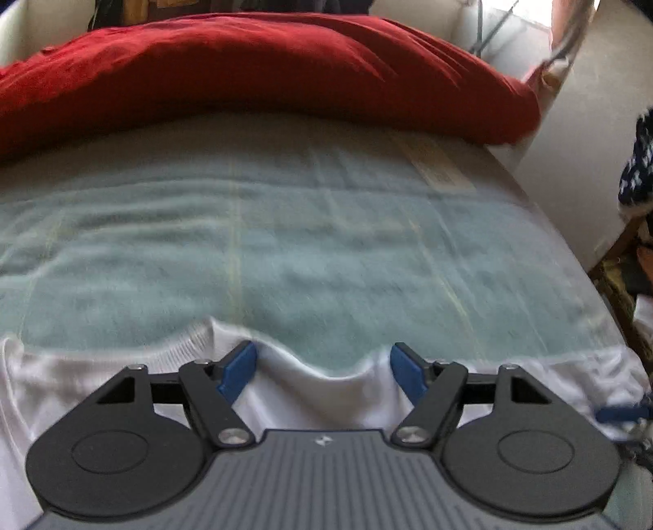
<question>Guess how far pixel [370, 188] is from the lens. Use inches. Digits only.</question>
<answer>10.9</answer>
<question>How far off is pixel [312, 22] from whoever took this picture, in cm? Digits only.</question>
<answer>36.5</answer>
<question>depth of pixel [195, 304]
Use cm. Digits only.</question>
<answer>16.0</answer>
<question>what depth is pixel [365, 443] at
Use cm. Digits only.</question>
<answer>5.9</answer>
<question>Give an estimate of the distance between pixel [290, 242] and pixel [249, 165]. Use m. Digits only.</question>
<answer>0.101</answer>
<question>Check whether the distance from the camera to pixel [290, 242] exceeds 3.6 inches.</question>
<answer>Yes.</answer>
